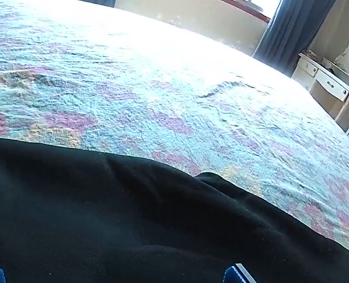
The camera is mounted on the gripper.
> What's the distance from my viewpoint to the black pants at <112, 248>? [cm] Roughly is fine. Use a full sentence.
The black pants at <112, 248> sits 17 centimeters from the camera.
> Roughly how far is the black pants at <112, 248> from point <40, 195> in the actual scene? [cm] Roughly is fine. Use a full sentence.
The distance separating the black pants at <112, 248> and point <40, 195> is roughly 7 centimeters.
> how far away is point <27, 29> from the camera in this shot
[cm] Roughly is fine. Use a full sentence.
The camera is separated from point <27, 29> by 61 centimeters.
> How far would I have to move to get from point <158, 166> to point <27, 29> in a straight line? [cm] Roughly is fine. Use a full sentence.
In the real scene, point <158, 166> and point <27, 29> are separated by 61 centimeters, point to point.
